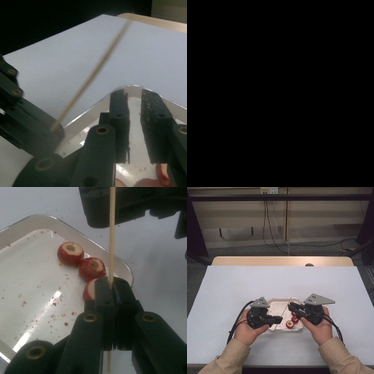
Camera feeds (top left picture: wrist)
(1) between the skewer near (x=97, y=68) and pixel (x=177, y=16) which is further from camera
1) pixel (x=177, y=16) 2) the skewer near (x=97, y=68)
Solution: 1
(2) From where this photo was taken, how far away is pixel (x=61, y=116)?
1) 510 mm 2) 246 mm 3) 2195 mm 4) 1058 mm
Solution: 2
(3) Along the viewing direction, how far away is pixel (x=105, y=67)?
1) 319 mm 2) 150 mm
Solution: 1
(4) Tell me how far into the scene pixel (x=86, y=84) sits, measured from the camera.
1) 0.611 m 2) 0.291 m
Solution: 2
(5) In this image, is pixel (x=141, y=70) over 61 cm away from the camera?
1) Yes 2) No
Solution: 2
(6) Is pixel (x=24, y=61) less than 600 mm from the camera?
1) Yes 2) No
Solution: 1
